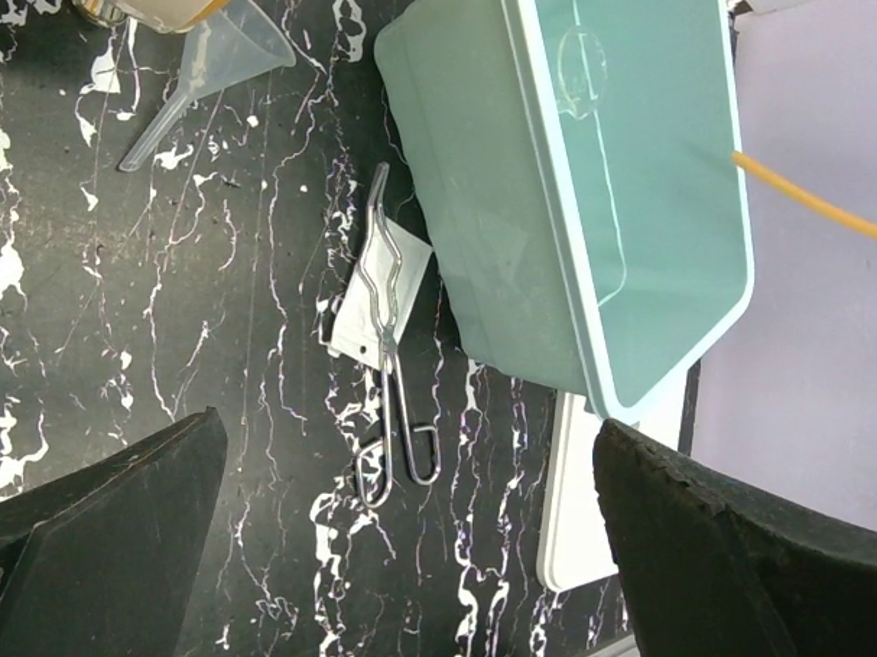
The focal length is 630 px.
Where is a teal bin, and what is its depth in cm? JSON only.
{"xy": [588, 176], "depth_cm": 52.6}
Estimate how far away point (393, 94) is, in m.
0.404
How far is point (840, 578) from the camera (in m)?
0.063
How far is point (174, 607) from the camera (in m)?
0.122
